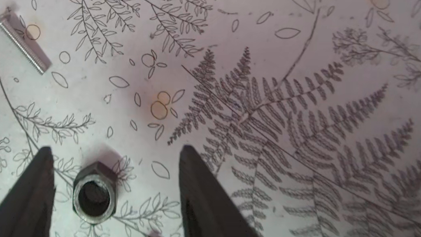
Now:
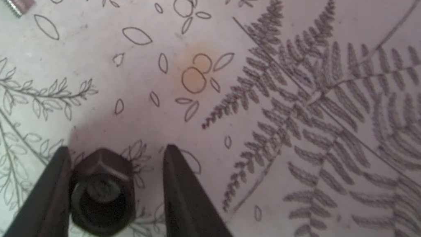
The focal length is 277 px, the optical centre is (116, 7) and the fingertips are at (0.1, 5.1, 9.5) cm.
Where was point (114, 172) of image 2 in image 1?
[103, 177]
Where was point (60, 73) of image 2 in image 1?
[69, 110]
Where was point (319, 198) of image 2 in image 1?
[257, 194]
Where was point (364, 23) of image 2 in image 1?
[271, 63]
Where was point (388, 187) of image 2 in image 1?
[307, 182]
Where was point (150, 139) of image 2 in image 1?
[132, 154]
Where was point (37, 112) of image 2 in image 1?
[55, 139]
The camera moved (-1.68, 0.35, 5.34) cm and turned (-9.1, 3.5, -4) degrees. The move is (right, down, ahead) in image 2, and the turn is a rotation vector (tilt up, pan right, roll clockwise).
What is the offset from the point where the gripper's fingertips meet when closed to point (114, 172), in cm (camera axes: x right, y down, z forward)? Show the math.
Same point in image 1: (103, 177)
Lens distortion: small, but non-square pixels can throw off triangulation
Depth ≈ 8.9 cm
Right of the camera ≈ -0.1 cm
Down from the camera ≈ 4.9 cm
Offset = (right, down, depth) - fingertips = (-0.1, 4.9, 8.9) - (0.1, 5.1, 9.5) = (-0.2, -0.2, -0.6) cm
If I closed now, would that point be between the fingertips? yes
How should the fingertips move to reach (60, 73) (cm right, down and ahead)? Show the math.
Same point in image 1: (69, 110)
Lens distortion: small, but non-square pixels can throw off triangulation
Depth ≈ 9.9 cm
Right of the camera ≈ -2.0 cm
Down from the camera ≈ 2.2 cm
Offset = (right, down, depth) - fingertips = (-2.0, 2.2, 9.9) - (0.1, 5.1, 9.5) = (-2.1, -2.9, 0.4) cm
If I closed now, would that point be between the fingertips? no
